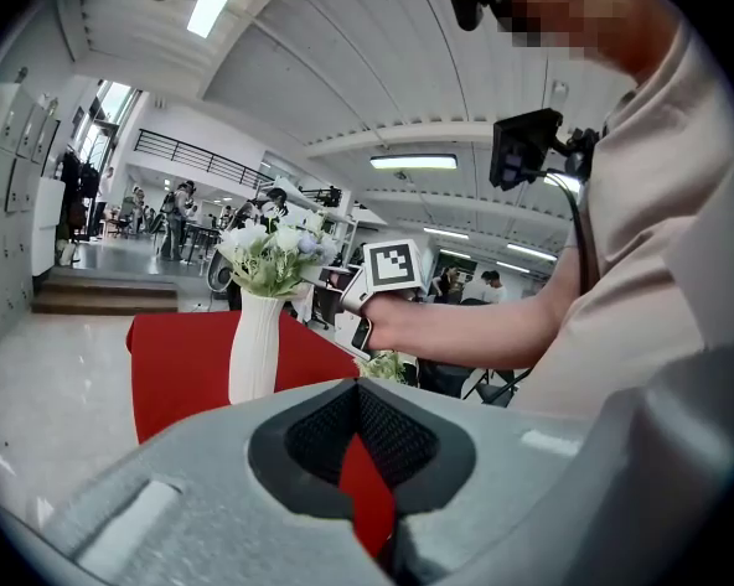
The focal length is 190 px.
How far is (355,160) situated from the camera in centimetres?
294.8

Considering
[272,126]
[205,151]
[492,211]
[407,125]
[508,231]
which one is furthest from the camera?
[205,151]

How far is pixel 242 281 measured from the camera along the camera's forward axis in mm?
251

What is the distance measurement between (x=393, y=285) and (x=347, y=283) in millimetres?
65

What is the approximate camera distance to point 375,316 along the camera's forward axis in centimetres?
23.7

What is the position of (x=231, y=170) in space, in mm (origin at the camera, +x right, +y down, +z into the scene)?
(-5534, -5030, 5734)

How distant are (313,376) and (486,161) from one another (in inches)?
119.52

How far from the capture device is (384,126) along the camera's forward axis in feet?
6.350

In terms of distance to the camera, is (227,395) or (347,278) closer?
(347,278)

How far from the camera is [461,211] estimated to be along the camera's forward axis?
377.7 cm

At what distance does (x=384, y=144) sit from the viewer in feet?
6.783

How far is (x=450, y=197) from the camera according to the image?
3360 millimetres

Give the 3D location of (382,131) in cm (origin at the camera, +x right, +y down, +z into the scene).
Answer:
(22.1, -208.3, 196.1)

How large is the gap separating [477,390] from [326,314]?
5.826ft

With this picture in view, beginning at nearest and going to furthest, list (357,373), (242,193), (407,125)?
(357,373)
(407,125)
(242,193)

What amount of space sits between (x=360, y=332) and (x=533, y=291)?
6224 mm

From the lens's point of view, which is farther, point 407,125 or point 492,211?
point 492,211

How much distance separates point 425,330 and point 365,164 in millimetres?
3700

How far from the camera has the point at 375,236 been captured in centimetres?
536.9

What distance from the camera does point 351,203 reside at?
4171mm

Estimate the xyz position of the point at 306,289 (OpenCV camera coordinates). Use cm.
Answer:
(-72.3, -4.3, 218.5)

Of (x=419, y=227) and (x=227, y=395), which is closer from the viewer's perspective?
(x=227, y=395)

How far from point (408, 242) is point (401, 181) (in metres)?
3.863
